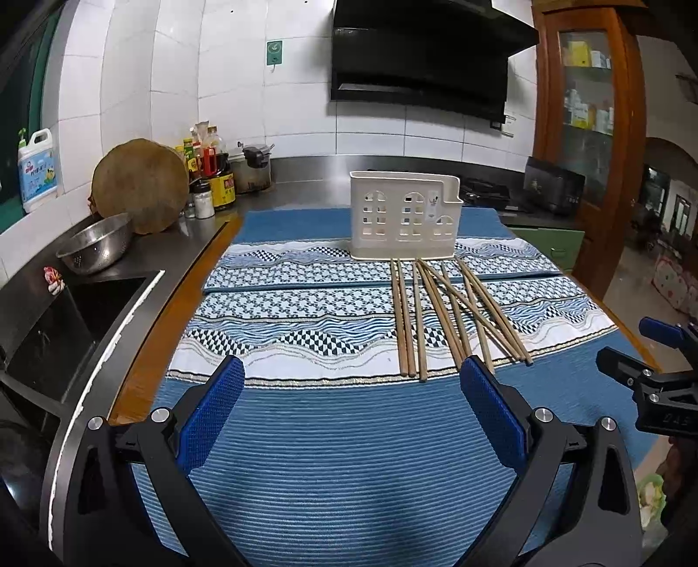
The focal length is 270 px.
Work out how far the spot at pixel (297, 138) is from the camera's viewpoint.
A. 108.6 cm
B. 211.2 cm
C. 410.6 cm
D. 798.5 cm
A
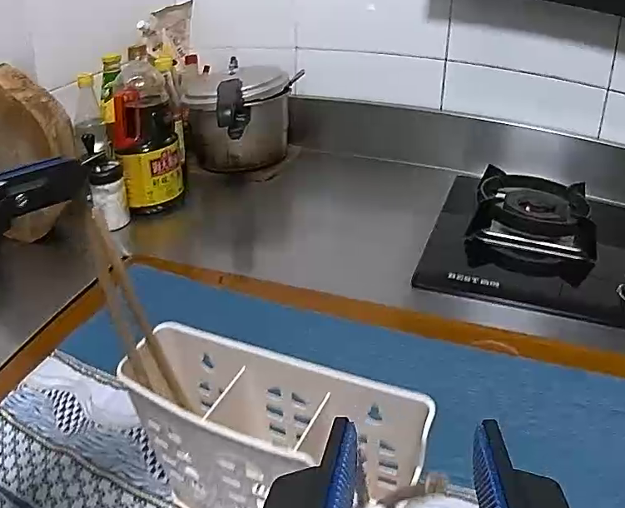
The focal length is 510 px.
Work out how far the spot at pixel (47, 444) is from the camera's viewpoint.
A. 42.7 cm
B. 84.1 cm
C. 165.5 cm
A
